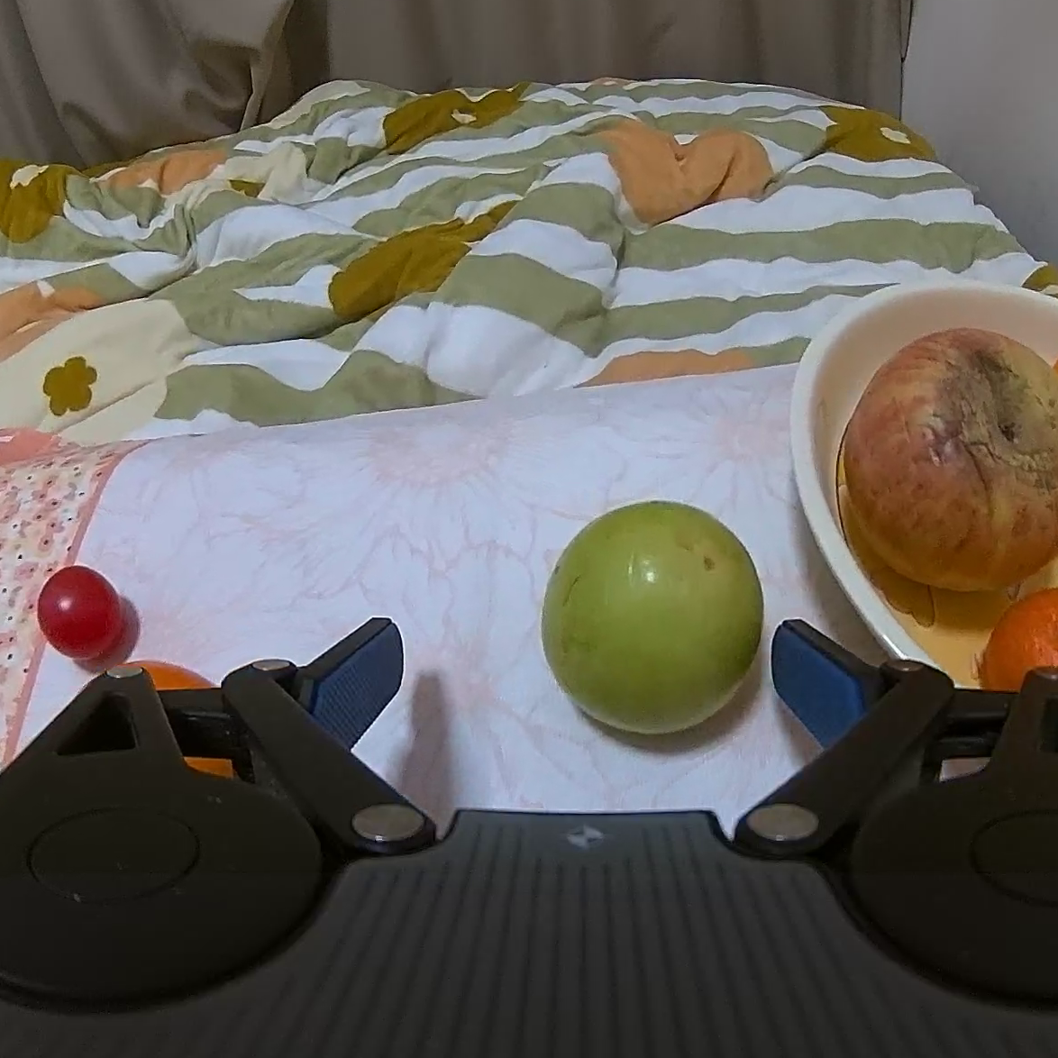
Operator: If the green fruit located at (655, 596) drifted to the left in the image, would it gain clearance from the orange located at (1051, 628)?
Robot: yes
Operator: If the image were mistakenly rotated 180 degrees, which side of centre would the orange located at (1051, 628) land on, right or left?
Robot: left
